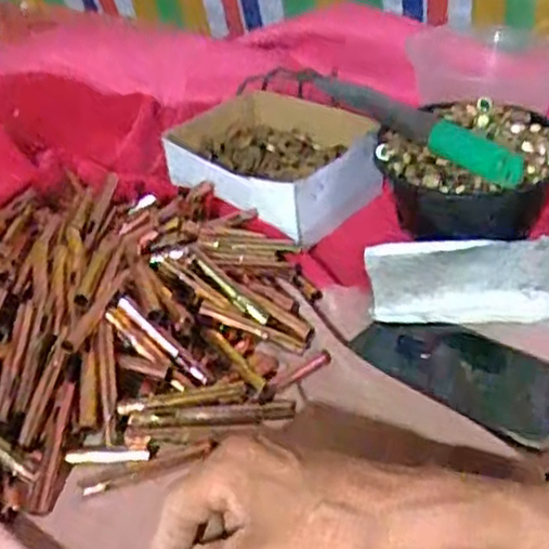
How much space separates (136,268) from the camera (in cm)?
55.9

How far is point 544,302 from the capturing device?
55.7 cm

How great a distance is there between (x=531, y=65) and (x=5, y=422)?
2.139 feet

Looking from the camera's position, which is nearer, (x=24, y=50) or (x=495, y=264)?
(x=495, y=264)

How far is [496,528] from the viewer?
339 mm

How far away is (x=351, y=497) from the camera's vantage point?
0.343 m

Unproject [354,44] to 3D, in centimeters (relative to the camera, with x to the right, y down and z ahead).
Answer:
(8.9, -25.6, 84.0)

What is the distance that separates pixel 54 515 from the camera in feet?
1.481

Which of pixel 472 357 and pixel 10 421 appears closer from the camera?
pixel 10 421

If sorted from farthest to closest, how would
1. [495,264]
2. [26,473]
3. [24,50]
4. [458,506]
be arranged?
1. [24,50]
2. [495,264]
3. [26,473]
4. [458,506]

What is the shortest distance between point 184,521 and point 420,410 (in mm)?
171

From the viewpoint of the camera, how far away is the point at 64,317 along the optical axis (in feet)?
1.709

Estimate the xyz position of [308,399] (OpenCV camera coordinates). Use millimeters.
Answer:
(23, 84, 513)

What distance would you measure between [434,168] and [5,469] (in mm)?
378

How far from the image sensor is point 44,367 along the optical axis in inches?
19.94

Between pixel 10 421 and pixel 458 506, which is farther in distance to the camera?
pixel 10 421

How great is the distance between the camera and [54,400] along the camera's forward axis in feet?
1.623

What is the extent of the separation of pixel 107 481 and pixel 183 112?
49.9 centimetres

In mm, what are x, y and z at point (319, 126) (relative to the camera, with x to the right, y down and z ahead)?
(44, -144, 732)

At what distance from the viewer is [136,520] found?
44.9 cm

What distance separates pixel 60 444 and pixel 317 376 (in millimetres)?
176

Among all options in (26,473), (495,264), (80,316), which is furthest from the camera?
(495,264)

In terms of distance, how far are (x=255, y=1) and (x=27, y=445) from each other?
0.630 meters
